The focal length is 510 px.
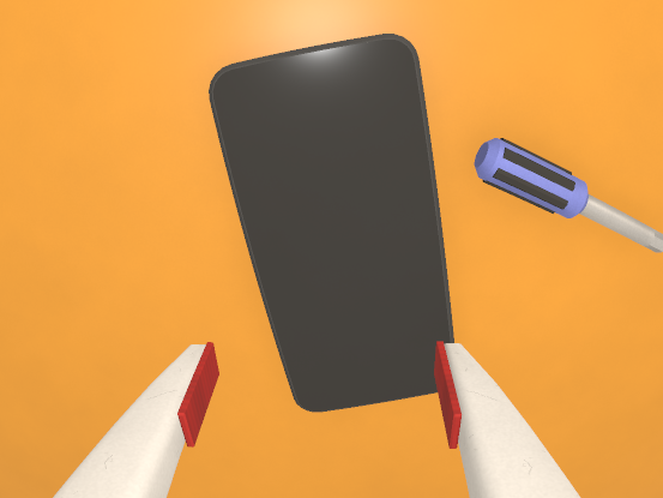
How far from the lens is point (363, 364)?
0.703ft

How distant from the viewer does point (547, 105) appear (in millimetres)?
177

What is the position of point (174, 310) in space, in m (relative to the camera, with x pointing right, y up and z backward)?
(-0.069, -0.027, -0.214)

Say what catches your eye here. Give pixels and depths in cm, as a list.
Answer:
- screwdriver (555,190): 17.3 cm
- phone (339,215): 18.7 cm

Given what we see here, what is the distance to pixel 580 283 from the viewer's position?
208 mm

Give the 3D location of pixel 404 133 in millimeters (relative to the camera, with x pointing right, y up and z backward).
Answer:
(26, 41, -175)

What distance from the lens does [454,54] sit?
0.560 feet

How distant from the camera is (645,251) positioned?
20.1 cm

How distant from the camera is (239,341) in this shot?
22.0 centimetres

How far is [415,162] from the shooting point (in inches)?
7.05

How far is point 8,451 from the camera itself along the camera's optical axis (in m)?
0.259
